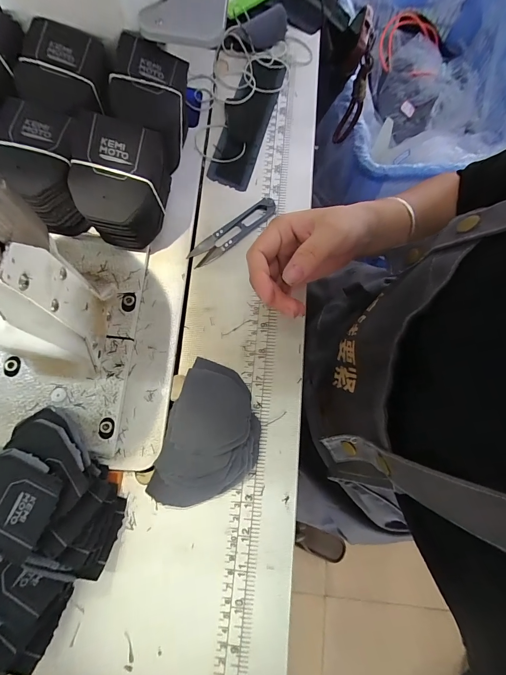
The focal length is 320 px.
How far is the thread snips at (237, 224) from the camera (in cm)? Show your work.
Edge pixels: (188, 259), (271, 198)
Real size ≈ 10.4 cm
Size in pixels = sqrt((271 - 188)^2 + (259 - 198)^2) = 103 px
Distance from the camera = focal length * real size / size in pixels = 320 * 10.4 / 103 = 32.3 cm
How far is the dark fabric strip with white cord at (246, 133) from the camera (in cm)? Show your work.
Edge pixels: (266, 58), (222, 185)
Real size ≈ 14.9 cm
Size in pixels = sqrt((266 - 222)^2 + (185 - 58)^2) = 134 px
Distance from the camera = focal length * real size / size in pixels = 320 * 14.9 / 134 = 35.6 cm
